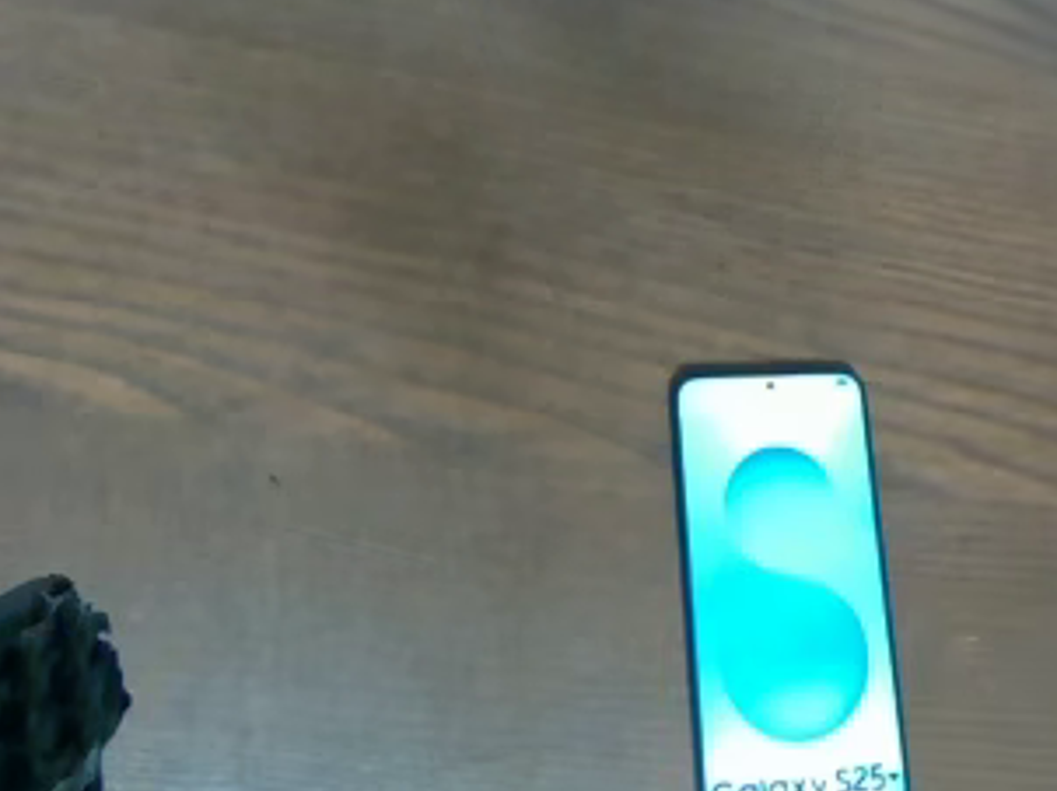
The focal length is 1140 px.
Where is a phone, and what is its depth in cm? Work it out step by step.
Position in the image: (785, 589)
Edge pixels: (687, 602), (886, 588)
Span in pixels = √((886 - 687)² + (602 - 588)²) = 199 px
True span ≈ 7.5 cm
Depth = focal length · true span / span in pixels = 1140 · 7.5 / 199 = 43.0 cm
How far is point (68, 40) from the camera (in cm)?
41.4
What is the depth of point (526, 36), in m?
0.457
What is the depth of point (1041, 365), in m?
0.468
